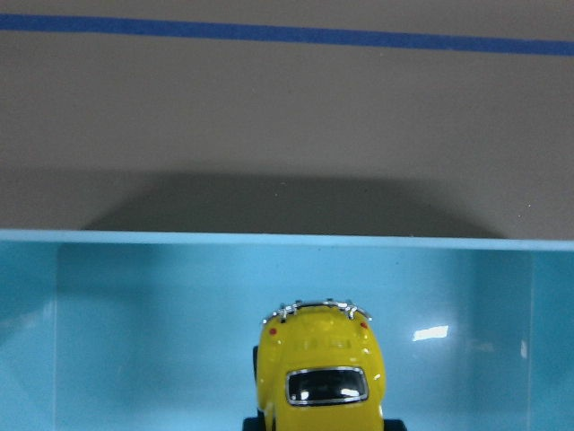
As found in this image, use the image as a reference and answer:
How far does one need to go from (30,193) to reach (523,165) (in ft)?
1.006

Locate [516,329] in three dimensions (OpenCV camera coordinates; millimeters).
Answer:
(147, 73, 265)

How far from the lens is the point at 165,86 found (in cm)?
24.9

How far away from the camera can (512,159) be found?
0.268 meters

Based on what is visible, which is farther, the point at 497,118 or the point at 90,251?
the point at 497,118

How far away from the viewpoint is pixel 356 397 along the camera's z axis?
13.4cm

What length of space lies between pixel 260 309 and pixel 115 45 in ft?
0.590

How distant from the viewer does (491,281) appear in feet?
0.862

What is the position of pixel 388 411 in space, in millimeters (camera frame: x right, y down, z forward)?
(65, 123, 260)

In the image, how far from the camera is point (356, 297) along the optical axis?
10.09 inches

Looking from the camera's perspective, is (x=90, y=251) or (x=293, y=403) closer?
(x=293, y=403)

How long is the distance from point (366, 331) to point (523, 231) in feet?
0.571

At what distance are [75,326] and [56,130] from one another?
0.116 m

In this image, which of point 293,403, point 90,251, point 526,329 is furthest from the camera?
point 526,329

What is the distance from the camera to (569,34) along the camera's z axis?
0.270 meters

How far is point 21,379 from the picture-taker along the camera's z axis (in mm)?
222

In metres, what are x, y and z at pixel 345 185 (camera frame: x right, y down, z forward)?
(0.038, -0.019, 0.260)

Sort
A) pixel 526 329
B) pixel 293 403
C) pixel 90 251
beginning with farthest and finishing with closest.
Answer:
pixel 526 329
pixel 90 251
pixel 293 403

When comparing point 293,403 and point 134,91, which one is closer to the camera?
point 293,403

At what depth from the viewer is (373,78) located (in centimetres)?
26.0

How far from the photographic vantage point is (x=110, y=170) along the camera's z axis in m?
0.248

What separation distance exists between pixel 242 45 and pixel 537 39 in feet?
0.625

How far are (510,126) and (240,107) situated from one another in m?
0.173
